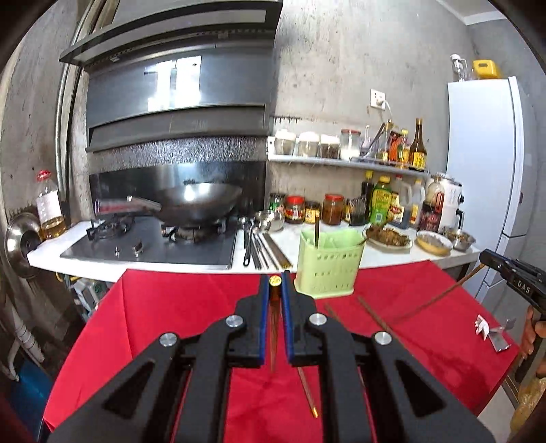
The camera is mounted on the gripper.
Checking: how far is the surface at 356,330 from my camera right now, in m? Answer in a sentence.
Answer: The surface at 356,330 sits about 0.359 m away.
Guess how far the surface at 283,61 is from the lens. Answer in m. Tell me briefly.
Answer: 0.693 m from the camera.
Which is nearer in depth, the surface at 419,152 or the surface at 162,292? Answer in a sentence.
Answer: The surface at 162,292 sits closer.
Calculate the distance from the surface at 162,292 to the surface at 160,158. Answer in m. Tell me briefly.
Answer: Roughly 0.641 m.
Depth reading at the surface at 160,158, in m? Tell me briefly.
Answer: Close to 0.806 m.
Tell me the distance between the surface at 356,330 and the surface at 377,226. Answer in m. Answer in a sentence.
Answer: I'd say 0.574 m.
